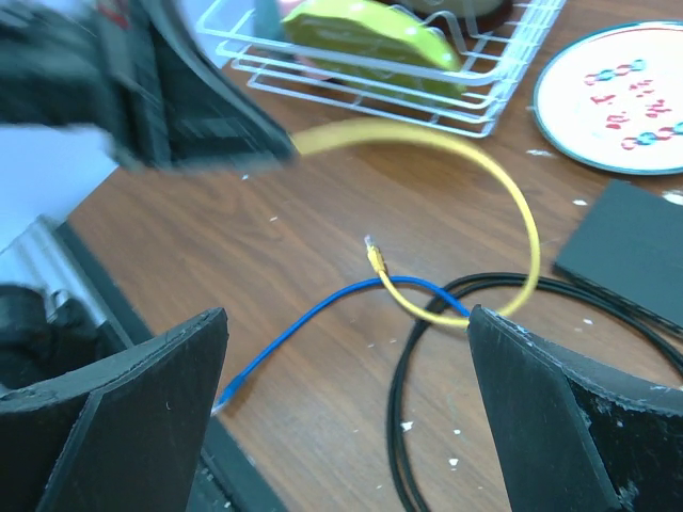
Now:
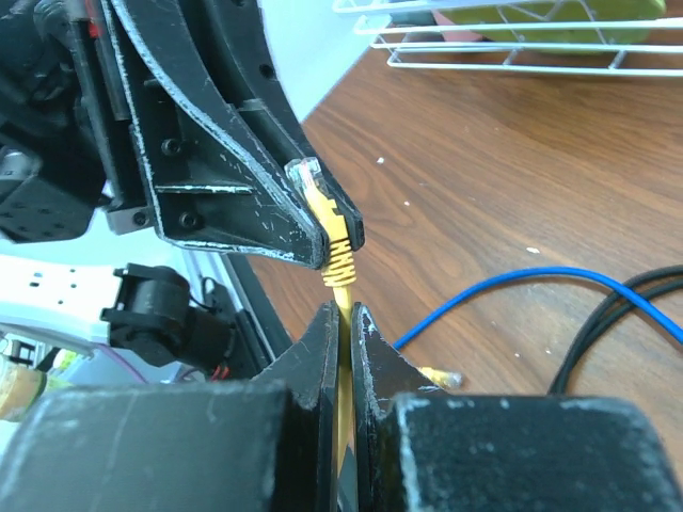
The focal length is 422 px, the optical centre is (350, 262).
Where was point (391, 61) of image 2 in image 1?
[250, 82]
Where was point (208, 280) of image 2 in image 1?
[61, 292]
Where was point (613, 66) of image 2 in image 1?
[431, 122]
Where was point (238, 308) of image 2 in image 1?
[98, 322]
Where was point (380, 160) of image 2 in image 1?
[245, 177]
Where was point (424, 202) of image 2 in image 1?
[289, 218]
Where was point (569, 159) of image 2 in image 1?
[404, 190]
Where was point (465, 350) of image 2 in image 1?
[332, 345]
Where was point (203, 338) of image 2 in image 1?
[67, 357]
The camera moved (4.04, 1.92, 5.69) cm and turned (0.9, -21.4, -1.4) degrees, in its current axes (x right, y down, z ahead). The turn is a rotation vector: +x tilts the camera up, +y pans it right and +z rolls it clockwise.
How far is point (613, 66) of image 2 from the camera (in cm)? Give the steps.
Same point in image 1: (431, 122)
Lens distortion: small
Without the rotation = (431, 122) rotated by (-0.9, 21.4, 1.4) degrees = (620, 112)
Shift in y = 112 - 66 = 46 px
Pixels from centre = 112 - 262 = -150 px
Depth = (focal length · move down - pixels from centre · move ahead) / shift = (422 · 1.92 - (-150) · 5.69) / 46 = (810.24 - (-853.5)) / 46 = 1663.74 / 46 = 36.2 cm
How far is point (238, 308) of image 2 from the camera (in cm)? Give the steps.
Same point in image 1: (98, 322)
Lens distortion: small
Without the rotation = (98, 322) rotated by (-0.9, 21.4, 1.4) degrees = (278, 317)
Shift in x = 278 - 238 = 40 px
Pixels from centre = 278 - 350 = -72 px
Depth = (focal length · move right - pixels from centre · move ahead) / shift = (422 · 4.04 - (-72) · 5.69) / 40 = (1704.88 - (-409.68)) / 40 = 2114.56 / 40 = 52.9 cm
